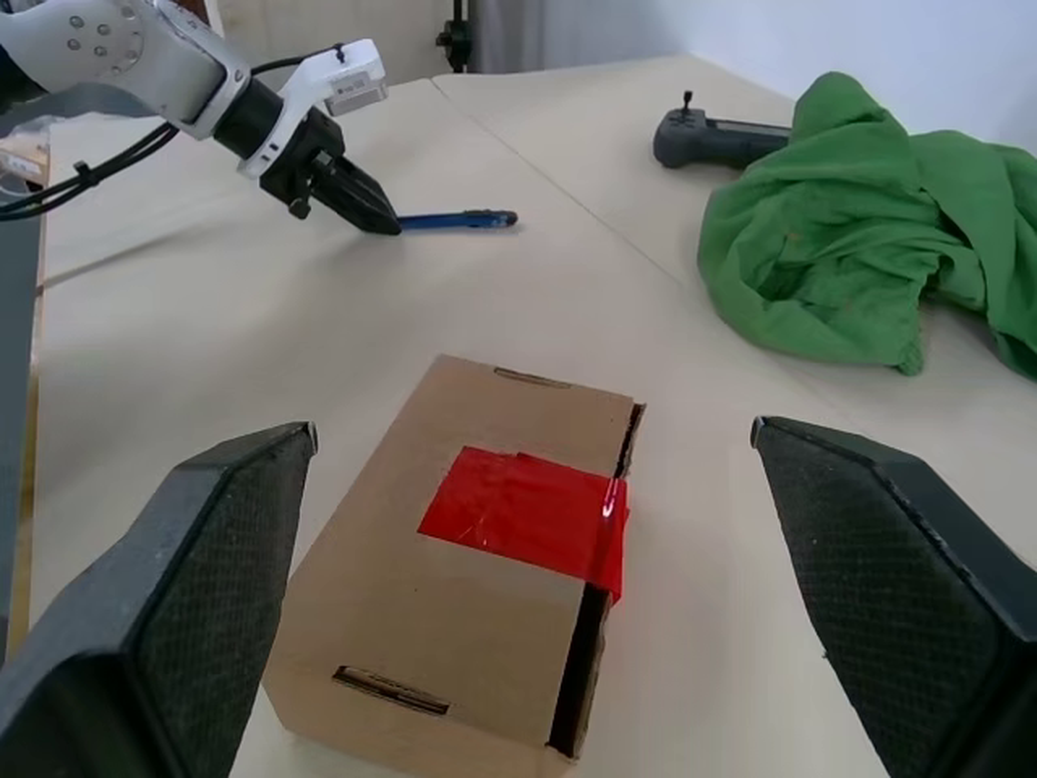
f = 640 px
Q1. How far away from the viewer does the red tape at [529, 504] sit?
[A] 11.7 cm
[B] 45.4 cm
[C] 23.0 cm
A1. [C]

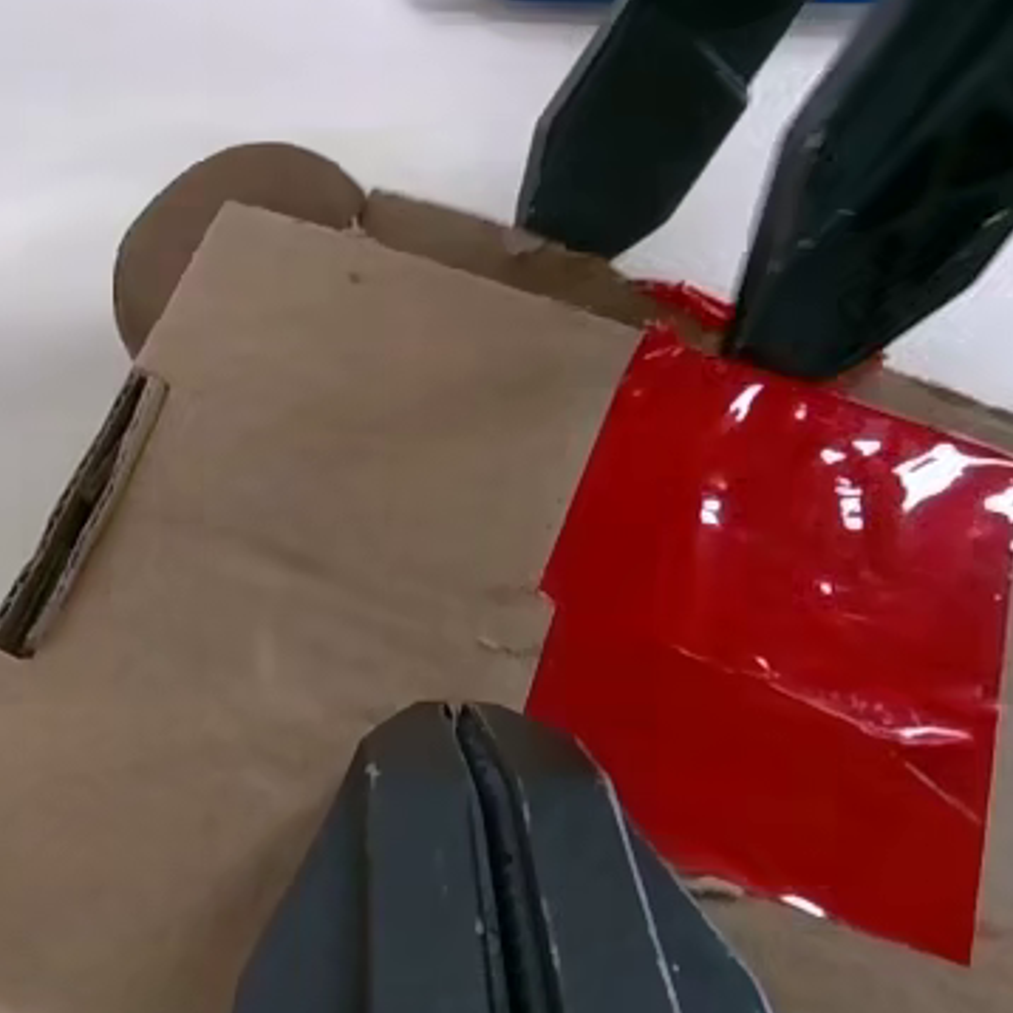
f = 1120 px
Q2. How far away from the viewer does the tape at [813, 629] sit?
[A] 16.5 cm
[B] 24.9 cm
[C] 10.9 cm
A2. [C]

